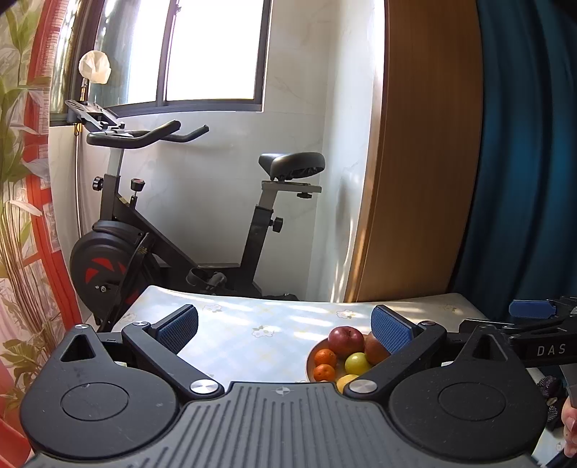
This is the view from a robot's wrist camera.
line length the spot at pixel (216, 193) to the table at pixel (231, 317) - 72.9 cm
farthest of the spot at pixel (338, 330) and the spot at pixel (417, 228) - The spot at pixel (417, 228)
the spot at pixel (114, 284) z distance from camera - 93.8 cm
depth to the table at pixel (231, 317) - 57.3 cm
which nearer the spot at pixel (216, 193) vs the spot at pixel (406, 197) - The spot at pixel (406, 197)
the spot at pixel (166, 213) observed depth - 117.2 cm
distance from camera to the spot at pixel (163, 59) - 99.9 cm
